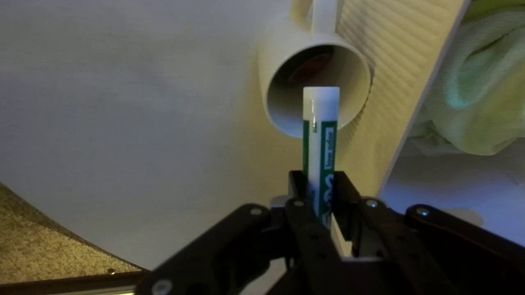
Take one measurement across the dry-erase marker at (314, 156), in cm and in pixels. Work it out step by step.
Physical size ≈ 1.7 cm
Endpoints: (303, 156), (334, 156)
Size in the image = 334 - 303 = 31 px
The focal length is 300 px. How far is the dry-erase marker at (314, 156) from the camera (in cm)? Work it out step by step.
Distance from the camera = focal length × physical size / size in the image = 300 × 1.7 / 31 = 16.5 cm
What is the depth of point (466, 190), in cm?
40.3
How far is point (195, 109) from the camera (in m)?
0.342
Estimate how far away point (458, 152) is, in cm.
42.3
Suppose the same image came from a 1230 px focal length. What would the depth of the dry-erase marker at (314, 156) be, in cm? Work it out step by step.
Distance from the camera = focal length × physical size / size in the image = 1230 × 1.7 / 31 = 67.5 cm
